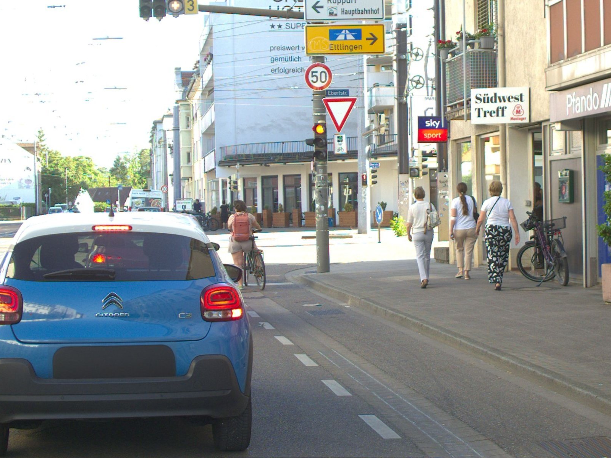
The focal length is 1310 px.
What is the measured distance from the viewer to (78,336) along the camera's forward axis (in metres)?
7.43

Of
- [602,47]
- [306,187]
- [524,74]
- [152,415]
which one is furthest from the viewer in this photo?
[306,187]

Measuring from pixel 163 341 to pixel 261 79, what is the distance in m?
71.3

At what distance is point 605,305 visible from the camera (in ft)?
54.3

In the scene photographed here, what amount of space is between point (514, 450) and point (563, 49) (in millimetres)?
11658

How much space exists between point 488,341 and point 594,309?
10.7 ft

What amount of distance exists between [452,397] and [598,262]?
9340mm

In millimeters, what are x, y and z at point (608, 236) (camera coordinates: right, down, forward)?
(4465, 111, 19231)

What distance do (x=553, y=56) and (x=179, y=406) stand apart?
15238 mm

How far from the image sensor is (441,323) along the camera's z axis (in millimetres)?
15369

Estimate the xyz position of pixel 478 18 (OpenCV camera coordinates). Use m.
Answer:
(3.46, -4.17, 26.07)

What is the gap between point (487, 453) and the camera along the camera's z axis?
829 centimetres

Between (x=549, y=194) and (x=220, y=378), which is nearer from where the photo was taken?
(x=220, y=378)

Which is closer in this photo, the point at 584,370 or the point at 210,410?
the point at 210,410

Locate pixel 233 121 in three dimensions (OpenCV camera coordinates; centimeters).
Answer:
(-427, -636, 7824)

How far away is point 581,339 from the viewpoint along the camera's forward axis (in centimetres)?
1303

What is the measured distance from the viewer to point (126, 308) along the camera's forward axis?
742 centimetres

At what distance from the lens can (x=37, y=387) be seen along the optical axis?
24.0 feet

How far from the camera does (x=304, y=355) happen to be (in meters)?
13.5

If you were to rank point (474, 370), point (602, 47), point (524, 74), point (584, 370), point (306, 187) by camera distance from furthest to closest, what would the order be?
point (306, 187)
point (524, 74)
point (602, 47)
point (474, 370)
point (584, 370)

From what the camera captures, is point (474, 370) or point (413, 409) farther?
point (474, 370)

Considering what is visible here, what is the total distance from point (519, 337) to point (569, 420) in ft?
14.7

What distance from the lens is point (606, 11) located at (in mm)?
17207
